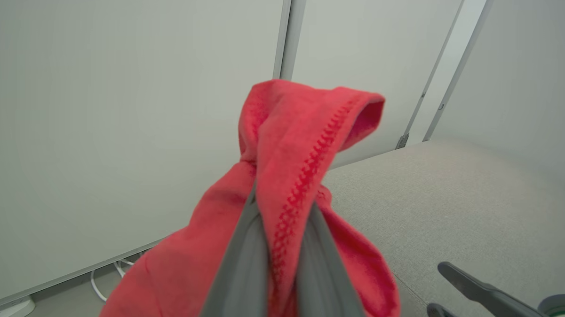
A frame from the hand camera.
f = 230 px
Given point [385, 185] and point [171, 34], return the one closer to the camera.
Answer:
Point [171, 34]
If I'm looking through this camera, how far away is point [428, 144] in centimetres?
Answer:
92.5 centimetres
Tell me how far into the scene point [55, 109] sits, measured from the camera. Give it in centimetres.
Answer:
40.3 centimetres
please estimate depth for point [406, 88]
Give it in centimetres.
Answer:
119.3 centimetres
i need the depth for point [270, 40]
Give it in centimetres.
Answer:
60.5 centimetres
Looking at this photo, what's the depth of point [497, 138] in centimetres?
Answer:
109.4 centimetres
